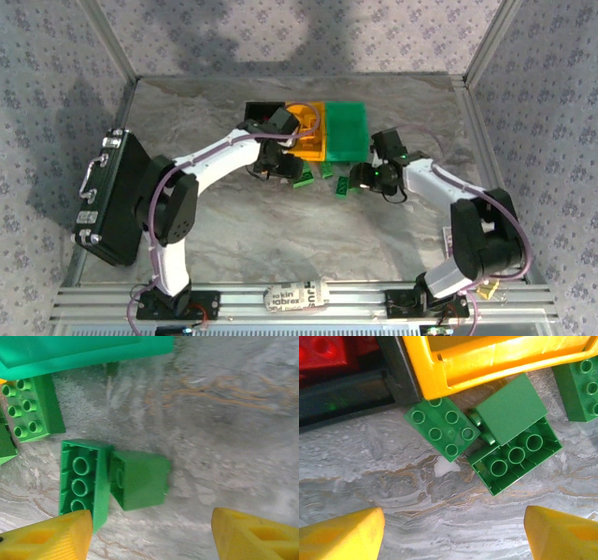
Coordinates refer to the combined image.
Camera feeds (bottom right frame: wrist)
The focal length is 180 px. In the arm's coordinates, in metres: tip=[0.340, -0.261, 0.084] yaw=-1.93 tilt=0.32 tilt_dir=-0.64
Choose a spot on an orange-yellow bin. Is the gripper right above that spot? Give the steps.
Orange-yellow bin: at (495, 357)
Spot straight below the gripper: (446, 478)
Gap right in the image ≈ 0.025 m
Gap up in the image ≈ 0.083 m
Image right, in the arm's axes = (cos(yaw), sin(yaw)) = (cos(-1.93), sin(-1.93)) = (-0.352, -0.936)
Image up, in the arm's axes = (-sin(yaw), cos(yaw)) = (0.936, -0.352)
Move = gap right × image right + gap up × image up = 0.025 × (-0.352, -0.936) + 0.083 × (0.936, -0.352) = (0.069, -0.053) m
Goal = tip + move = (0.340, -0.261) + (0.069, -0.053) = (0.409, -0.314) m
Length of the move = √(0.069² + (-0.053)²) = 0.087 m
Lined up (within 0.02 m)? 0.087 ≥ 0.02, so no
